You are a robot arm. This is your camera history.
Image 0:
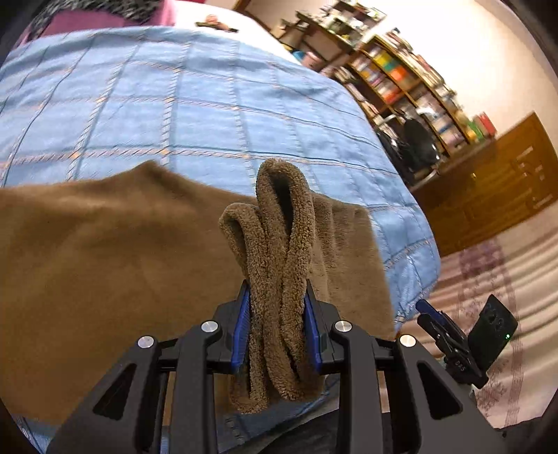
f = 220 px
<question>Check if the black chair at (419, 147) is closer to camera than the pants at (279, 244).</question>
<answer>no</answer>
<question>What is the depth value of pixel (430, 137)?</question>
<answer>~1.35m</answer>
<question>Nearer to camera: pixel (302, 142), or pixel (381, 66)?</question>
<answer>pixel (302, 142)</answer>
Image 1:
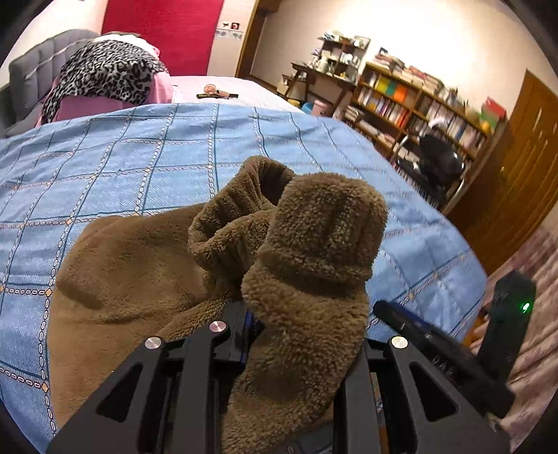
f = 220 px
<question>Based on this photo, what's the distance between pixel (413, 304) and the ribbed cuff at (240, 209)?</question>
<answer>~0.31m</answer>
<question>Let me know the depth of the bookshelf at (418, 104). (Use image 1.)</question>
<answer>~1.49m</answer>
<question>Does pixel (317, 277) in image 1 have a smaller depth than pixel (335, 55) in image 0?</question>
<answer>yes</answer>
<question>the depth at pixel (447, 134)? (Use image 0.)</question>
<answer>~1.36m</answer>
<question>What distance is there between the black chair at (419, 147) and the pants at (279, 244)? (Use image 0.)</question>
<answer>~1.82m</answer>
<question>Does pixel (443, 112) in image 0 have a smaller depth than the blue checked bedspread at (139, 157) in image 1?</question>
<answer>no</answer>
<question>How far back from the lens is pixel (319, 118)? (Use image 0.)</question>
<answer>~0.53m</answer>
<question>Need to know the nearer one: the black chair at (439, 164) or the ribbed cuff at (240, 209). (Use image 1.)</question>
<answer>the ribbed cuff</answer>
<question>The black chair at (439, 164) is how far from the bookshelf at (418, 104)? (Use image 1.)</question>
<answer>~0.80m</answer>
